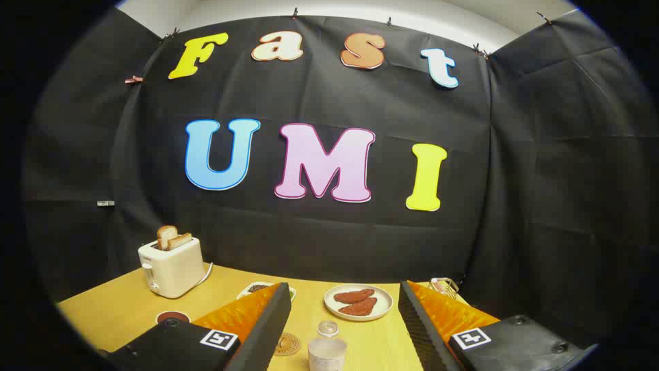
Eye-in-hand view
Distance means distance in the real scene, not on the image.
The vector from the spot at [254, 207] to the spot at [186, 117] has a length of 55.8 centimeters.
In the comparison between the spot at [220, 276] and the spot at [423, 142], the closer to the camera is the spot at [220, 276].
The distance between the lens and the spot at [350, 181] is 79.6 centimeters.
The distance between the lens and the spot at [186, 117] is 79.3 centimeters.
